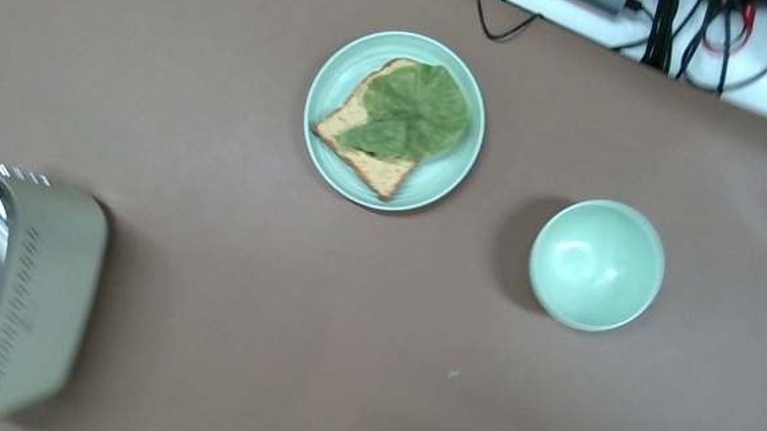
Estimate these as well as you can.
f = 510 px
[INFO] the blue plate near 441,172 width: 20cm
